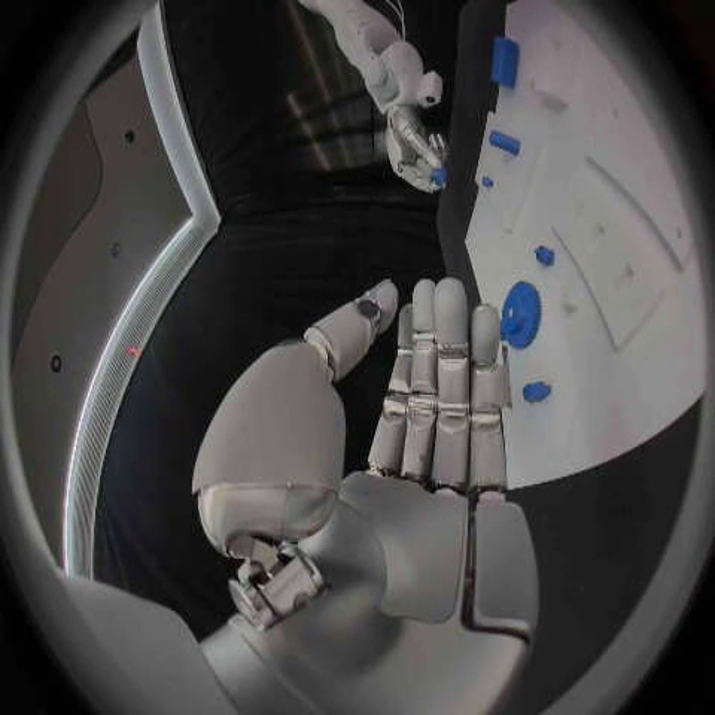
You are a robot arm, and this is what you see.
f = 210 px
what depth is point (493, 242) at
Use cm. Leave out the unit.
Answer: 25.3
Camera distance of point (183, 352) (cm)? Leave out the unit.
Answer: 96.4
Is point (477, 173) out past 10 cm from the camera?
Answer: yes
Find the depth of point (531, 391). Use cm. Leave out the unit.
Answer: 14.3
